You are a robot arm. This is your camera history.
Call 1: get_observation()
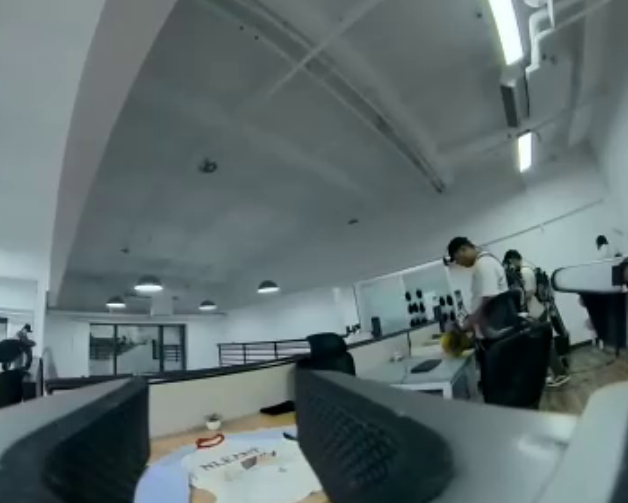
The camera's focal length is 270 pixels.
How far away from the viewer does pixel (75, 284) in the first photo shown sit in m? 4.24
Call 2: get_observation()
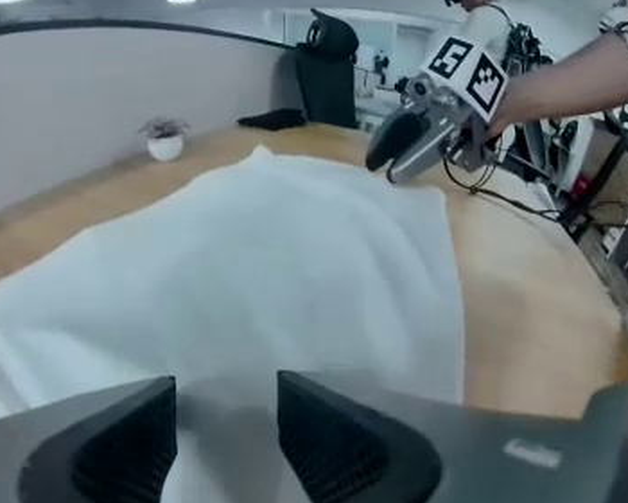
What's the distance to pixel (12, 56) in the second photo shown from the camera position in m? 0.15
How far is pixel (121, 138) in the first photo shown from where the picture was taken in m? 2.38
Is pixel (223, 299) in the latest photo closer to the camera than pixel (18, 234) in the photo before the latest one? Yes
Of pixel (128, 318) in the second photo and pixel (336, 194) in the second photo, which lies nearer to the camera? pixel (128, 318) in the second photo
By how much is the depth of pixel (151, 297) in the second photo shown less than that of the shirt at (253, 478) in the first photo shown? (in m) 0.49
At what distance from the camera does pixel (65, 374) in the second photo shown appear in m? 0.10
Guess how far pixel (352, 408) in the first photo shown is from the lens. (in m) 0.08
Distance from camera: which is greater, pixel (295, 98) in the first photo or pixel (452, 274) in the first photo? pixel (452, 274) in the first photo
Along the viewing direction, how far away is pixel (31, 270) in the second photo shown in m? 0.15
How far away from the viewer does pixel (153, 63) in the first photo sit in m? 1.81
